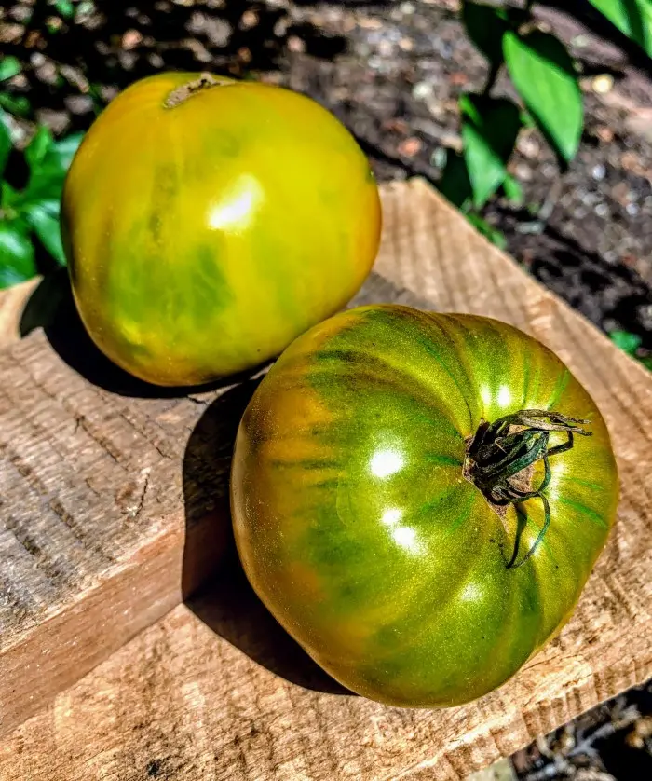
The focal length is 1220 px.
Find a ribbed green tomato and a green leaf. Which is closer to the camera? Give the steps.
Ribbed green tomato: pixel (418, 503), depth: about 28.5 cm
Green leaf: pixel (548, 88), depth: about 41.1 cm
Comparison: 28.5 < 41.1
Closer to the camera: ribbed green tomato
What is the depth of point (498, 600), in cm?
28.7
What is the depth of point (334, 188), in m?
0.332
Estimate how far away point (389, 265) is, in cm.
43.2
